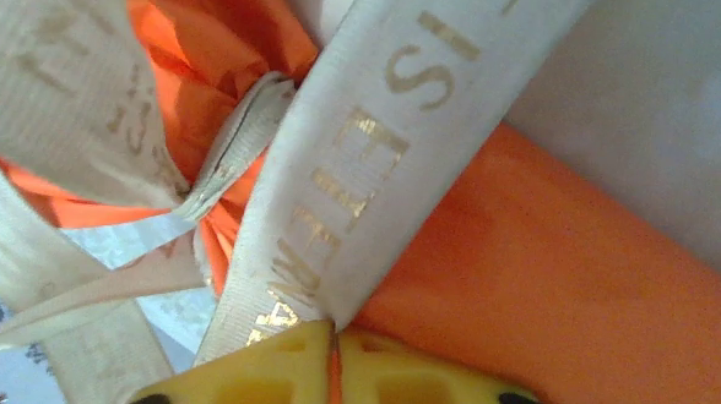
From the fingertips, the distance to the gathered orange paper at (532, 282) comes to 4.0 cm.
